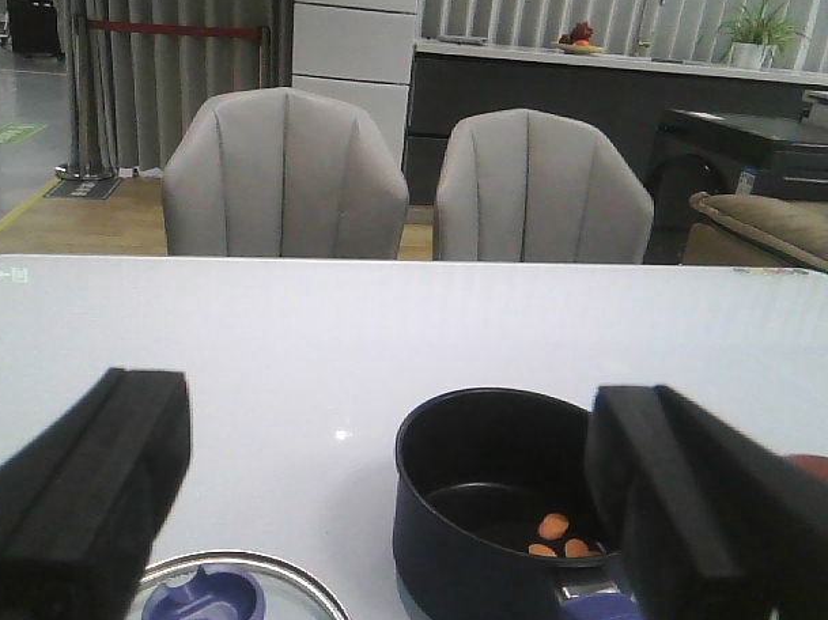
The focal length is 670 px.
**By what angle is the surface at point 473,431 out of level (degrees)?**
87

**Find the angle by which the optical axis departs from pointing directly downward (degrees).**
65

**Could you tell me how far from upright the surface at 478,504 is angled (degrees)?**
85

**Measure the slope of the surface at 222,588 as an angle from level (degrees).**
36

